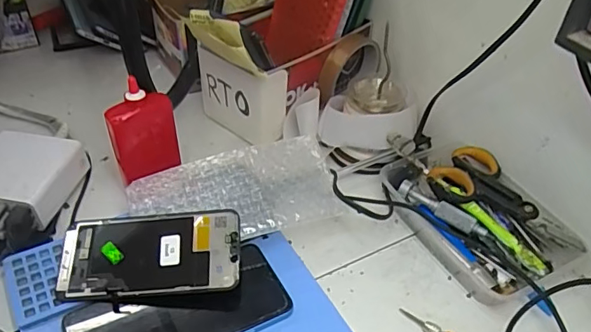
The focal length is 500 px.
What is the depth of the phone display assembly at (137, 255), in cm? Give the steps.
Opposite edges: (59, 264), (240, 248)
Actual size ≈ 14.4 cm
Size in pixels = √((240 − 59)² + (264 − 248)²) = 182 px
Depth = focal length × actual size ÷ size in pixels = 500 × 14.4 ÷ 182 = 39.6 cm
